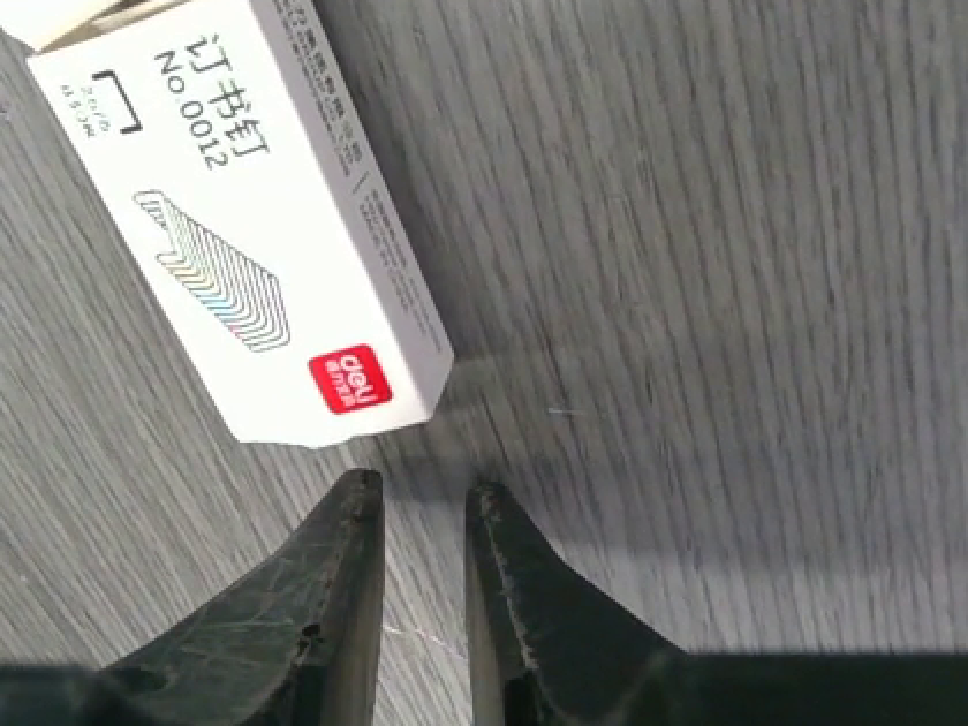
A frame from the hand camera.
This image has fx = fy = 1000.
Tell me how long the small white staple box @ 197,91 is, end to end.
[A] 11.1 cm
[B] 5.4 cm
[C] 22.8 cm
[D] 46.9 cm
B
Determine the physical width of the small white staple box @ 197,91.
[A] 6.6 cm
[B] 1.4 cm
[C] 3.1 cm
C
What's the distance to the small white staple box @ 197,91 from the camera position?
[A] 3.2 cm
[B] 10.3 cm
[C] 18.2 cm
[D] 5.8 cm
B
